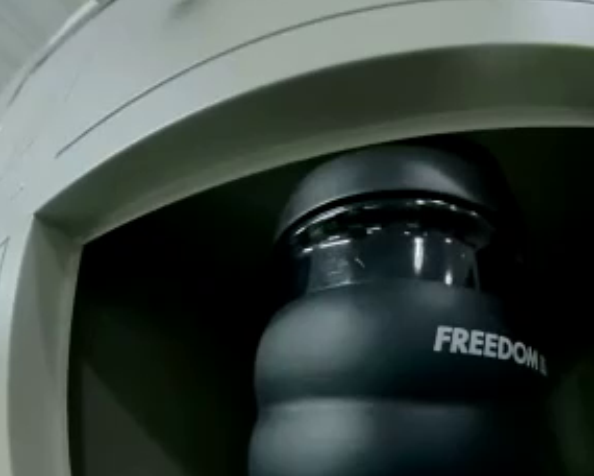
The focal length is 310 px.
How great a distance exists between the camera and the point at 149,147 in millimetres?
115

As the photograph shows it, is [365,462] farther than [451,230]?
No

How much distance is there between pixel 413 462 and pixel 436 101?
99 millimetres

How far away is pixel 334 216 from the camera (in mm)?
102

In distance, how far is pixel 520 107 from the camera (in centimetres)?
8.2

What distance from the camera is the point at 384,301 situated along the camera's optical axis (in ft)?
0.249

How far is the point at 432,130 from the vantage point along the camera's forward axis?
0.343 ft

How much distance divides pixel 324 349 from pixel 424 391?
27 mm

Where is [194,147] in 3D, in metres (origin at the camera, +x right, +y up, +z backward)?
(-0.034, 0.030, -0.113)

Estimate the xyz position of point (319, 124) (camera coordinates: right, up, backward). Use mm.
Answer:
(6, 35, -101)

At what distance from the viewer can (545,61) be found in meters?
0.072

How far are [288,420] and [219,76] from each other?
0.109 m

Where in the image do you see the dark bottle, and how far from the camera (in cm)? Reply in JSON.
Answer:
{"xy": [392, 385], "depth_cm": 6.6}

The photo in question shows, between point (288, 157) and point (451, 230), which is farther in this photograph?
point (288, 157)

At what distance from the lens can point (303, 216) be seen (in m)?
0.109

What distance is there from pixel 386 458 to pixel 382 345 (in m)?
0.027

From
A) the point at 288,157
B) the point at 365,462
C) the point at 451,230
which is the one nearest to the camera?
the point at 365,462

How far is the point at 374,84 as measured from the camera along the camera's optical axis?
90 millimetres
